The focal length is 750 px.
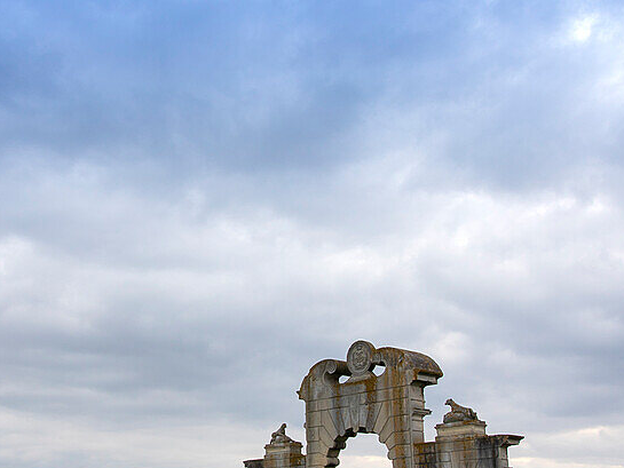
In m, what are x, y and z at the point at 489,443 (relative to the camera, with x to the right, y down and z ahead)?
(5.52, 6.68, 23.91)

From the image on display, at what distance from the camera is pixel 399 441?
1018 inches

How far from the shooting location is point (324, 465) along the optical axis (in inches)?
1096

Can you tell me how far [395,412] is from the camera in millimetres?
26304

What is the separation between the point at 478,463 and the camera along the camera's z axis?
24028 millimetres

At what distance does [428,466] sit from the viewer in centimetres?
2515

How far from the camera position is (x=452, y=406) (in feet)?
83.8

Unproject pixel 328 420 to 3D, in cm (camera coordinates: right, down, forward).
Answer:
(57, 711, 2804)

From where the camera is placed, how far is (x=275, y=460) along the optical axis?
94.7ft

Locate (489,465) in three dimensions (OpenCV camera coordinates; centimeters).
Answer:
(552, 736, 2386)

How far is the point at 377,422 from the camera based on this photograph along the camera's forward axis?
1056 inches

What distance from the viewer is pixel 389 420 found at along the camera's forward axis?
2643 cm
